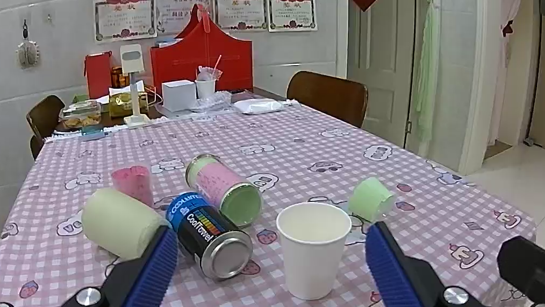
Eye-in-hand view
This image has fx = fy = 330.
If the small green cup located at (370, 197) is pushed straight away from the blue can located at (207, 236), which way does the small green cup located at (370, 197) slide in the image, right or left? right
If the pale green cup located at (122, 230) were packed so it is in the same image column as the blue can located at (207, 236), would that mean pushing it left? no
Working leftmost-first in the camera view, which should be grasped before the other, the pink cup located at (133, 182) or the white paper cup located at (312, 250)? the pink cup
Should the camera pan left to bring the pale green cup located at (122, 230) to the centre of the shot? yes
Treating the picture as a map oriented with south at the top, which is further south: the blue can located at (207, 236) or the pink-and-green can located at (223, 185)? the pink-and-green can
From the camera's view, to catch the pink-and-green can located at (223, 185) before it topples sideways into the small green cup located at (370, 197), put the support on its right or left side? right
